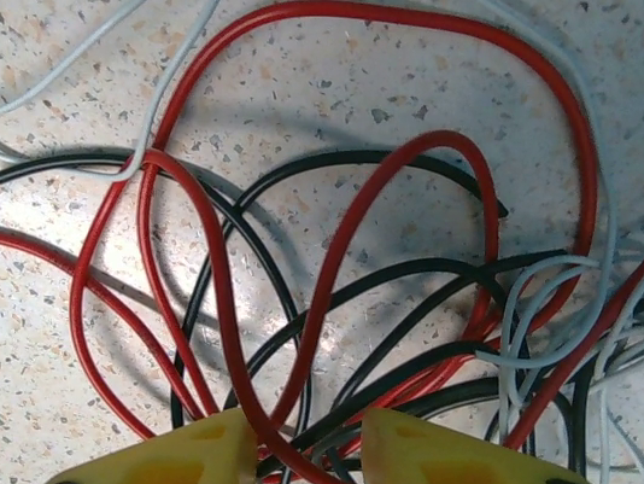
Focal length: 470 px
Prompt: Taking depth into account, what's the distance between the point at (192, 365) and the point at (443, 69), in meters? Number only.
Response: 0.101

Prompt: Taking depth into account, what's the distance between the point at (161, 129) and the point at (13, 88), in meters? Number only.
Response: 0.039

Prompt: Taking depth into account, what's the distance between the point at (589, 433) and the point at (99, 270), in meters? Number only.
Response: 0.152

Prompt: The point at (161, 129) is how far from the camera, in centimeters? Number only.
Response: 11.3

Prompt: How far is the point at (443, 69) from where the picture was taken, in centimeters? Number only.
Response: 11.1

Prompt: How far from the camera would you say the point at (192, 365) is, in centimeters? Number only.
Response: 13.1

